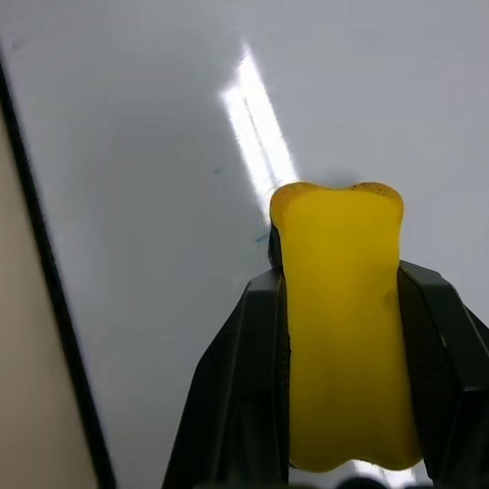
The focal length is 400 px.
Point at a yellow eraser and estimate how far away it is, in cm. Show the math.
Location: (342, 336)
Edges: (335, 188), (355, 458)
Apparent size = √((355 - 335)² + (458 - 188)²) = 271 px
Real size ≈ 5.9 cm
Depth = focal length × real size / apparent size = 400 × 5.9 / 271 = 8.7 cm
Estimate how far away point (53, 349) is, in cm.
9.9
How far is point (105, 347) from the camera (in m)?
0.100
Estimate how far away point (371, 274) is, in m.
0.091
